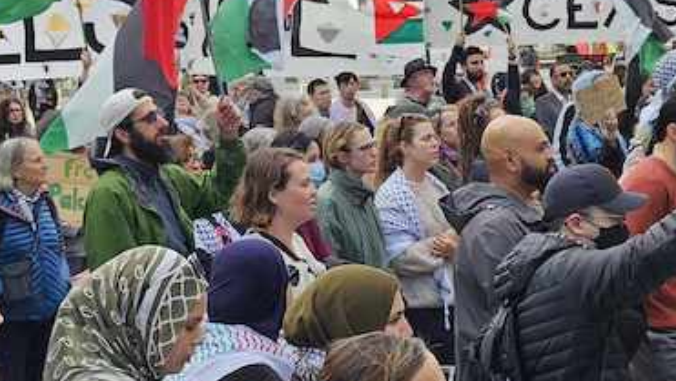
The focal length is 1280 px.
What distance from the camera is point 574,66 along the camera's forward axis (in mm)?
13247

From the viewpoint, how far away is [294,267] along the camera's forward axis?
16.7 ft

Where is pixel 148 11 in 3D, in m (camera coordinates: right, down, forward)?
(-1.14, -1.07, 7.63)

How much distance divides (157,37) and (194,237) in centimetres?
200

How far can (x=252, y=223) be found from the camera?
5.31 metres

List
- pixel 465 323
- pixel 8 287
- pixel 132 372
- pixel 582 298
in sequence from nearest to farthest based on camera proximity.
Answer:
pixel 132 372, pixel 582 298, pixel 465 323, pixel 8 287

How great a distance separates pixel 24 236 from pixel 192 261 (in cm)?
314

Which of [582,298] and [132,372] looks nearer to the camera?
[132,372]

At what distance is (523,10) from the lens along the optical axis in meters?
13.1

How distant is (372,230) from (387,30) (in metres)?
7.31

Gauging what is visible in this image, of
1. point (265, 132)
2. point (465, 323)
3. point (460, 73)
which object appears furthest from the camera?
point (460, 73)

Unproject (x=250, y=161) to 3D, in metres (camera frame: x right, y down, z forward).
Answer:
(-0.36, -0.12, 5.29)

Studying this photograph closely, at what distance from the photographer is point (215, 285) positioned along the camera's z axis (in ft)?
12.2

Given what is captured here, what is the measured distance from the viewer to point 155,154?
19.3 feet

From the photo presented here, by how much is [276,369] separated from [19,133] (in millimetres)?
6626

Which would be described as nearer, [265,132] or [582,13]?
[265,132]

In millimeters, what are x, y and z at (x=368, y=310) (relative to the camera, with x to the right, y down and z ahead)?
(83, 325, 3459)

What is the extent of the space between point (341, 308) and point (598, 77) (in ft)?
17.4

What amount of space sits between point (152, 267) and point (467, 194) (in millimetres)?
1977

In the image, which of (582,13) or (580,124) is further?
(582,13)

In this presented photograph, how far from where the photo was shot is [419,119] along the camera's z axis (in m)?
6.49

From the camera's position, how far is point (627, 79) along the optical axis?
10305mm

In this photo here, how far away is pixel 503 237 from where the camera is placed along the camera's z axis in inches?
181
